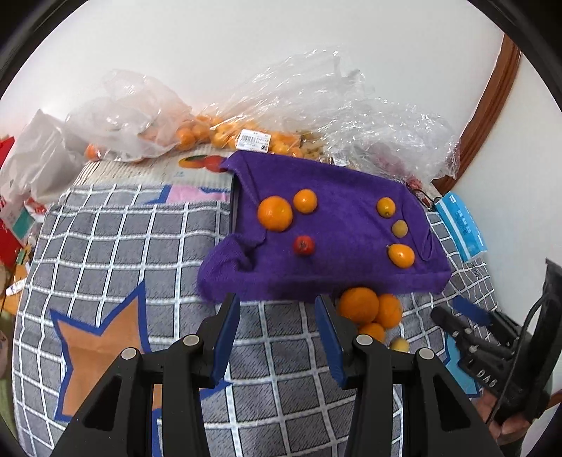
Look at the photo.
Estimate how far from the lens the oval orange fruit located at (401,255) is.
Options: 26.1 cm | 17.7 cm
26.1 cm
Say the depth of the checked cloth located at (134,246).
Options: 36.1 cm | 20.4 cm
20.4 cm
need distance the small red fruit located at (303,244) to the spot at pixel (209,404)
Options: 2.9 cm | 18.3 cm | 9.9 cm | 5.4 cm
18.3 cm
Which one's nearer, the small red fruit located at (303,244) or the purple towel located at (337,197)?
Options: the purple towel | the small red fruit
the small red fruit
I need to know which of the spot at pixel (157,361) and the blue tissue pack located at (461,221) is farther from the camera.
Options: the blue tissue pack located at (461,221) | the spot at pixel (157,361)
the blue tissue pack located at (461,221)
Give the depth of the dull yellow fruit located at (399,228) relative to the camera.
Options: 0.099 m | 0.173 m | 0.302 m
0.302 m
